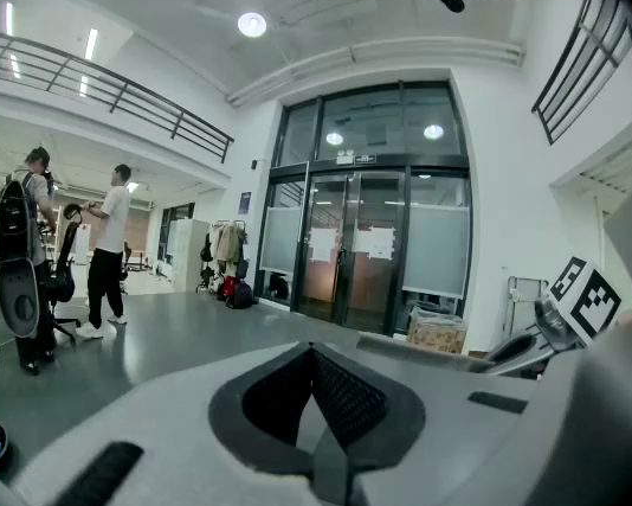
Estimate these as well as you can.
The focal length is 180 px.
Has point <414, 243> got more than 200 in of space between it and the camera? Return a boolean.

False

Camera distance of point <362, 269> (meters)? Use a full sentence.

From where the picture was taken, point <362, 269> is about 2.675 m away.

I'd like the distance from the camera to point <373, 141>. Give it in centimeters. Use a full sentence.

Measured from the camera, point <373, 141> is 277.8 cm away.

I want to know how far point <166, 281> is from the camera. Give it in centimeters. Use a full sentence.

In camera coordinates, point <166, 281> has a depth of 454.6 cm.

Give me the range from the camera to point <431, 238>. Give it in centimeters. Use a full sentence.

The camera sees point <431, 238> at a depth of 230.9 cm.

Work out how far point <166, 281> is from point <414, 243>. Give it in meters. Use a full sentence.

The vector from point <166, 281> to point <414, 243> has a length of 6.571 m.

